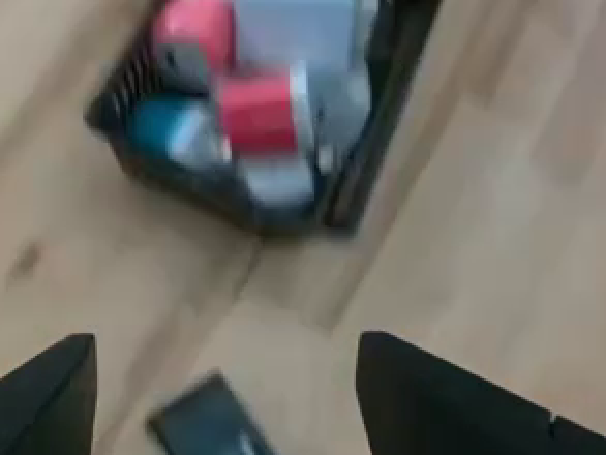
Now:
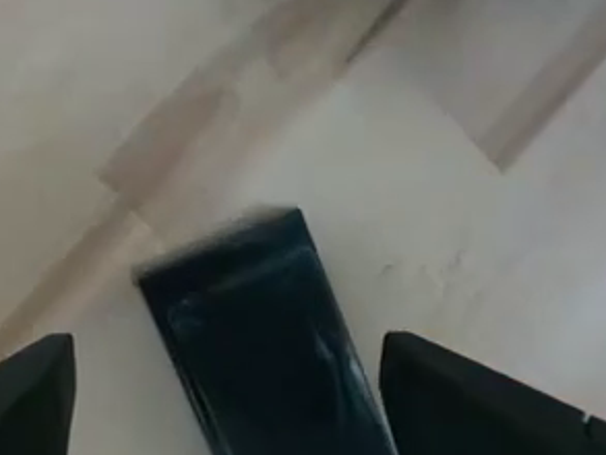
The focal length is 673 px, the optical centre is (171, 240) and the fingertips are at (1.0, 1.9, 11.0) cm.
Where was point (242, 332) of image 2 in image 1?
[204, 435]
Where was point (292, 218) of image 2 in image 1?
[219, 376]
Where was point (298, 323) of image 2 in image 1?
[235, 432]
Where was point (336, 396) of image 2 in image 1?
out of view
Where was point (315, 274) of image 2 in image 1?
[238, 404]
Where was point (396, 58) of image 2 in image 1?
[257, 295]
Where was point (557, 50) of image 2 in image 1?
[339, 275]
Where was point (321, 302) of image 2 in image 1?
[246, 419]
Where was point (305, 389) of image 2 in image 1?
out of view
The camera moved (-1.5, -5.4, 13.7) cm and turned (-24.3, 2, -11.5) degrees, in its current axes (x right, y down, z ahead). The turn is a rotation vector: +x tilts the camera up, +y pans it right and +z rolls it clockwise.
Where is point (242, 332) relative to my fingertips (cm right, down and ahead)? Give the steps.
Match in image 1: (204, 435)
Lens distortion: small
With the camera's turn undone = (204, 435) rotated by (24.3, -2, 11.5) degrees = (170, 146)
Disparity in y = 146 − 332 = -186 px
Pixels from centre = 146 − 240 = -94 px
Depth = (focal length × move down − pixels from centre × move ahead) / disparity = (673 × (-5.4) − (-94) × 13.7) / (-186) = (-3634.2 − (-1287.8)) / (-186) = -2346.4 / (-186) = 12.6 cm
Right of the camera = (x − centre x) × depth / focal length = (242 − 171) × 12.6 / 673 = 1.3 cm
Down from the camera = (y − centre y) × depth / focal length = (332 − 240) × 12.6 / 673 = 1.7 cm
Offset = (right, down, depth) − fingertips = (1.3, 1.7, 12.6) − (1.0, 1.9, 11.0) = (0.3, -0.2, 1.6) cm
Between the fingers? no
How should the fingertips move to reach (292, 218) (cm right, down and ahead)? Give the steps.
Match in image 1: (219, 376)
Lens distortion: small
With the camera's turn undone = (219, 376) rotated by (24.3, -2, 11.5) degrees = (196, 93)
Disparity in y = 93 − 218 = -125 px
Pixels from centre = 93 − 240 = -147 px
Depth = (focal length × move down − pixels from centre × move ahead) / disparity = (673 × (-5.4) − (-147) × 13.7) / (-125) = (-3634.2 − (-2013.9)) / (-125) = -1620.3 / (-125) = 13.0 cm
Right of the camera = (x − centre x) × depth / focal length = (292 − 171) × 13.0 / 673 = 2.3 cm
Down from the camera = (y − centre y) × depth / focal length = (218 − 240) × 13.0 / 673 = -0.4 cm
Offset = (right, down, depth) − fingertips = (2.3, -0.4, 13.0) − (1.0, 1.9, 11.0) = (1.3, -2.3, 2.0) cm
Between the fingers? no
